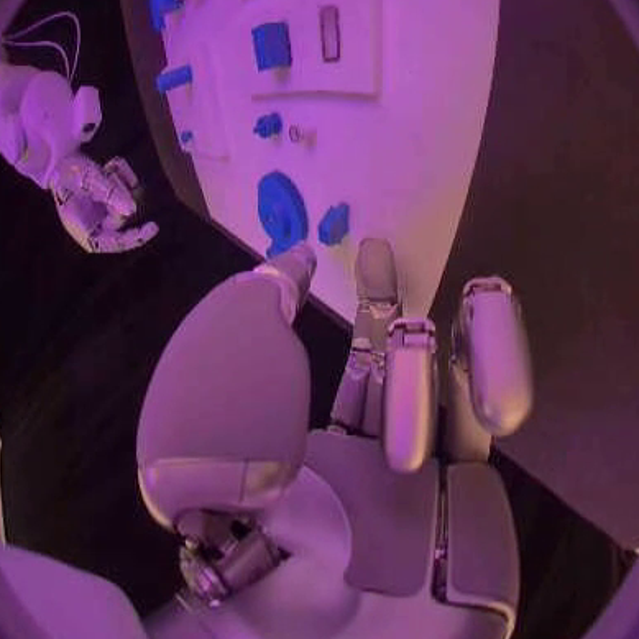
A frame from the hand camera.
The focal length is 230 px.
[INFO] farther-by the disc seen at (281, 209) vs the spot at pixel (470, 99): 12.3 cm
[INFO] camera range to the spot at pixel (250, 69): 13.9 cm
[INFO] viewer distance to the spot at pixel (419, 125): 10.3 cm
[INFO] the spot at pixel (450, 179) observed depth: 11.1 cm
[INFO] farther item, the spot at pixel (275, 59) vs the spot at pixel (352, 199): the spot at pixel (352, 199)
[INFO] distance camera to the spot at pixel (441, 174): 11.3 cm
